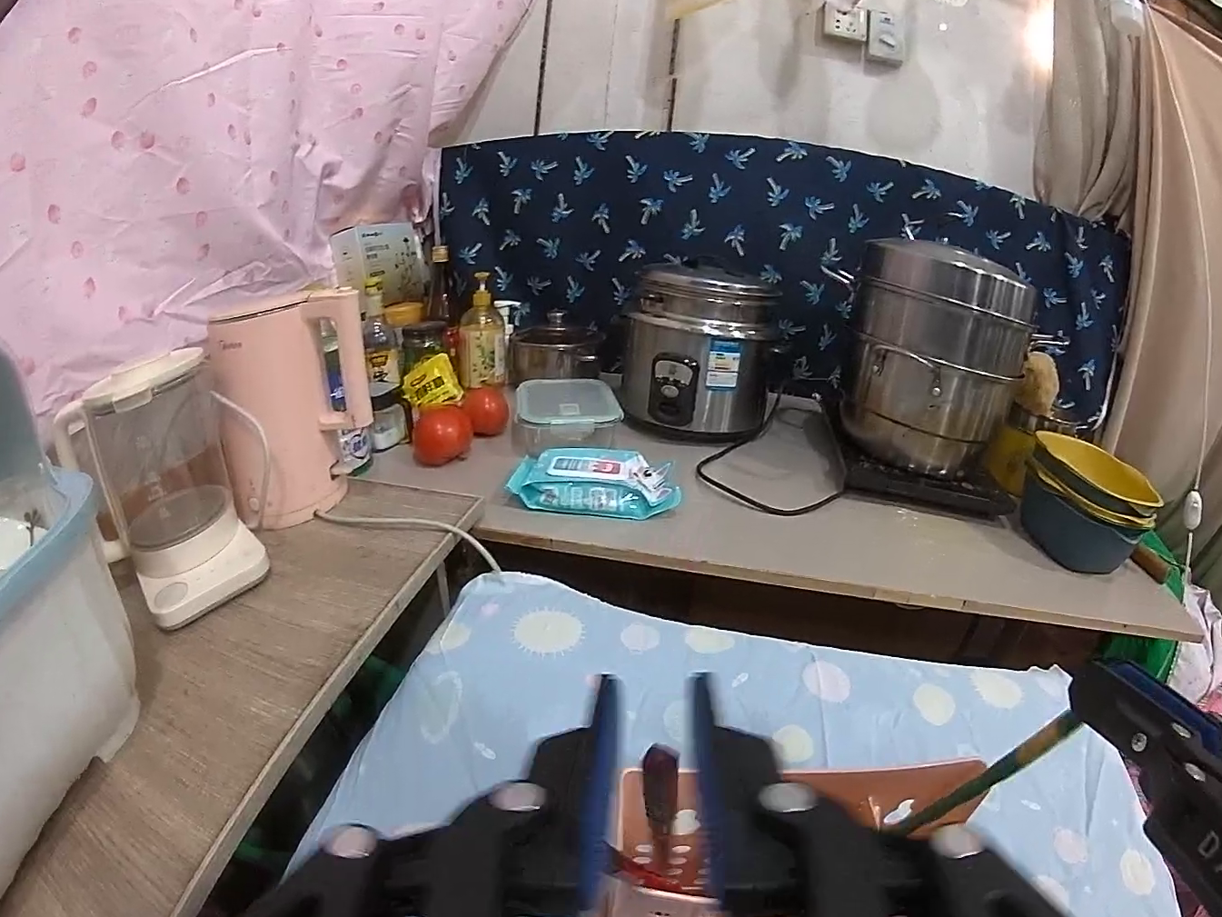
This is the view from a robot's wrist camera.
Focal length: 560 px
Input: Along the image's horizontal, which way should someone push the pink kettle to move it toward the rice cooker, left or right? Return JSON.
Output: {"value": "right"}
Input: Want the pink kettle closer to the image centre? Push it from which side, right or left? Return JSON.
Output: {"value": "left"}
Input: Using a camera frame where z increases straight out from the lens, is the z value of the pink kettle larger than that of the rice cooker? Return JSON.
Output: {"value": "no"}
